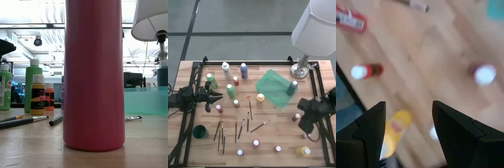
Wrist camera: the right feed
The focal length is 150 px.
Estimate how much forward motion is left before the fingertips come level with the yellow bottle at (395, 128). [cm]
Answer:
15 cm
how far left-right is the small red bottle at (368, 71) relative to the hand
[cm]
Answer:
left 8 cm
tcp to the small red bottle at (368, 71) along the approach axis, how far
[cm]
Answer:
22 cm
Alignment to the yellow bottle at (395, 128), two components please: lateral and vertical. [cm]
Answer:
left 2 cm / down 13 cm
